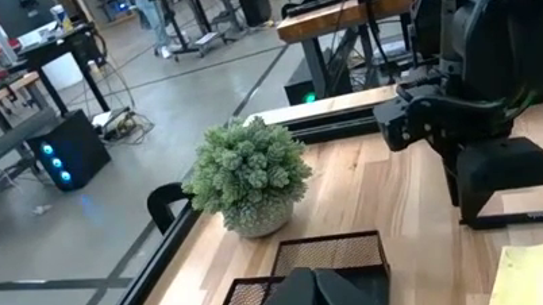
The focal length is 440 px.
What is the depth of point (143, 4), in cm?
518.9
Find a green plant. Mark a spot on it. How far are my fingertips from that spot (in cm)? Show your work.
Where the fingertips would meet: pixel (320, 291), depth ~ 11.0 cm
Green plant: pixel (251, 170), depth ~ 47.3 cm
Forward = object depth - fingertip depth = 47.3 - 11.0 = 36.3 cm
Right of the fingertips ~ -4.0 cm
Down from the fingertips ~ -6.7 cm
Total distance = sqrt(forward**2 + right**2 + down**2) = sqrt(36.3**2 + (-4.0)**2 + (-6.7)**2) = 37.1 cm
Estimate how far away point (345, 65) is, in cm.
200.7
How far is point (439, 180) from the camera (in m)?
0.526
